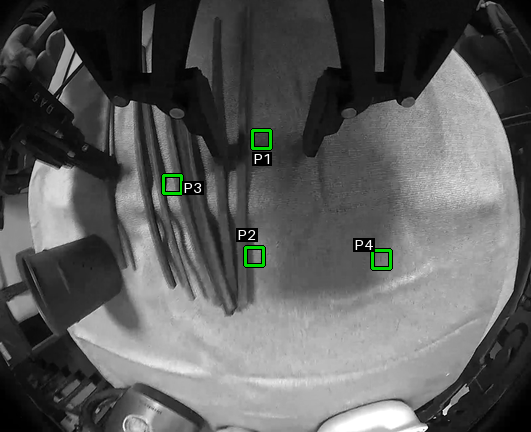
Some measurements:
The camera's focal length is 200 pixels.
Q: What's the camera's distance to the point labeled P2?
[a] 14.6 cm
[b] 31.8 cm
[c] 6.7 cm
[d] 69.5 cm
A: a
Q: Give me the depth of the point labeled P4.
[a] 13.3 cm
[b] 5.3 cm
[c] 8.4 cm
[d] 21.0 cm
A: a
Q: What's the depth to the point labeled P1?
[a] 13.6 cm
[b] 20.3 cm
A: a
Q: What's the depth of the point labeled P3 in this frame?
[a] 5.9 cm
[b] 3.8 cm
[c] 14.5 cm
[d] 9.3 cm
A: c
